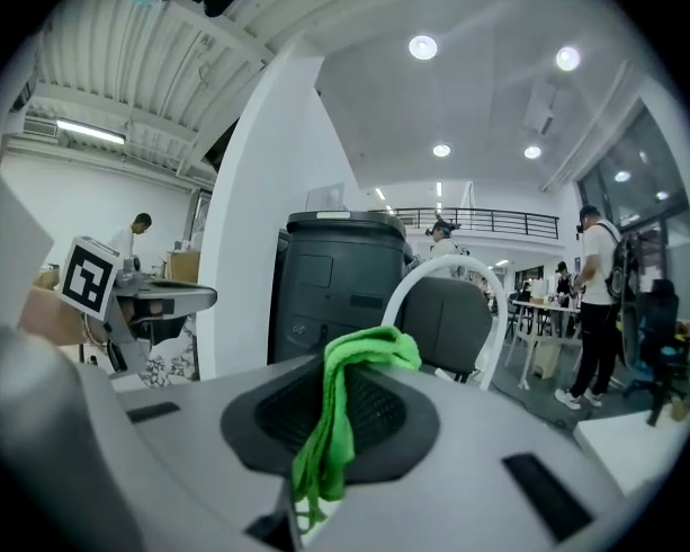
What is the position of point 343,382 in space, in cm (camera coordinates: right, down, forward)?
(0.0, 6.6, 9.5)

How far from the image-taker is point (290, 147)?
64.5 centimetres

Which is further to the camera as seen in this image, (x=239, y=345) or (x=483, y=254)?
(x=483, y=254)

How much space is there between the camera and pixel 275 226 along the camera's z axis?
649 mm

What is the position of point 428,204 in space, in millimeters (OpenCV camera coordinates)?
(2866, -2442, 5270)

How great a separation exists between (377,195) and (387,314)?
262.60 inches

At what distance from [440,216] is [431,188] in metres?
1.12

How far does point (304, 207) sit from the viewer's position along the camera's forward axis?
6.512ft

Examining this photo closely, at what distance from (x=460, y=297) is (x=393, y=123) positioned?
5137 millimetres

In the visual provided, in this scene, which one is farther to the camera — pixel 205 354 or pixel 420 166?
pixel 420 166

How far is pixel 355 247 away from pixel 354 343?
557 millimetres

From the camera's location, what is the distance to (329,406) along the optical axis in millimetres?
94

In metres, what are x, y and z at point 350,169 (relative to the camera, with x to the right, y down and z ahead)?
(0.116, -1.970, 2.844)

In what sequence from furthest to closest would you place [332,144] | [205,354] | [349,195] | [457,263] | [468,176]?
[468,176] > [349,195] > [332,144] > [205,354] > [457,263]

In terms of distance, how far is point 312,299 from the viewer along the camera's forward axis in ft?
2.17

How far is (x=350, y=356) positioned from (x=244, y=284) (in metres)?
0.59

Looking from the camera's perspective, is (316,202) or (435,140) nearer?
(316,202)

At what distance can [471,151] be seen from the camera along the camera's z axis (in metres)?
3.58

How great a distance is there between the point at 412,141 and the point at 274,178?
5311mm

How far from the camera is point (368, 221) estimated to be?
22.34 inches

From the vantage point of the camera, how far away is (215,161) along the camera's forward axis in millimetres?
1955

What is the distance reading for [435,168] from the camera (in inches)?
183.62

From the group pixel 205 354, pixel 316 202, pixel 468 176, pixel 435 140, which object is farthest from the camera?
pixel 468 176
